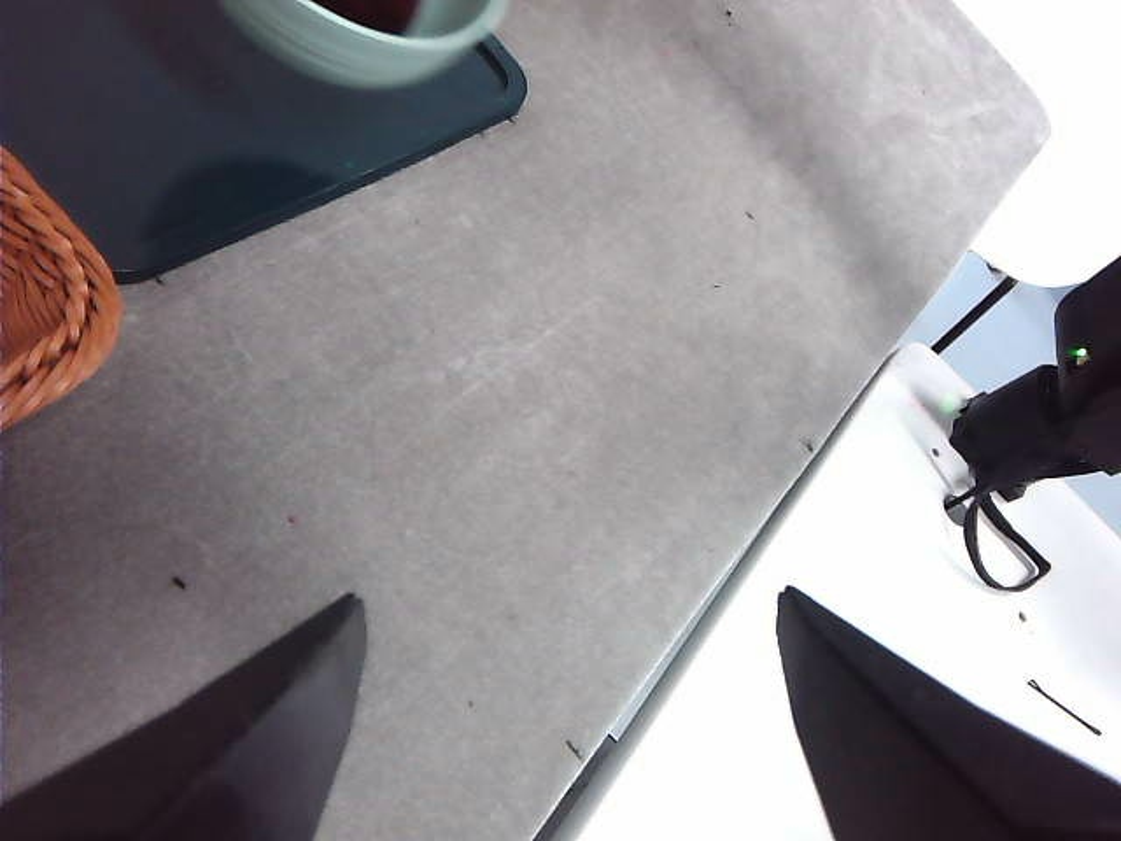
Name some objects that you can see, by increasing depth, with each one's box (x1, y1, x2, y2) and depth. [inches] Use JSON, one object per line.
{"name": "wicker basket", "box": [0, 147, 123, 429], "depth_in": 9.4}
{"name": "dark gray tray", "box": [0, 0, 527, 282], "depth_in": 13.4}

